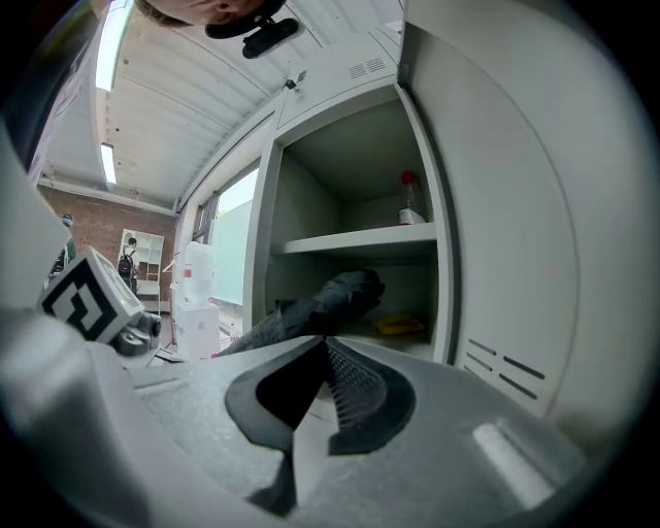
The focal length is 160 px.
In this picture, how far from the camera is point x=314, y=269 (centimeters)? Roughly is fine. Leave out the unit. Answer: 40
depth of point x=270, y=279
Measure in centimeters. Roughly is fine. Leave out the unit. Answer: 28
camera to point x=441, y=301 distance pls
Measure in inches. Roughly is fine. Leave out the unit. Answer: 4
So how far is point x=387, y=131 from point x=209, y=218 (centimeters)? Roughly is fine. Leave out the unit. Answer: 303
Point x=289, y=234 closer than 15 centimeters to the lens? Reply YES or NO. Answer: NO
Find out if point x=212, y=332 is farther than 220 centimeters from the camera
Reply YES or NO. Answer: NO
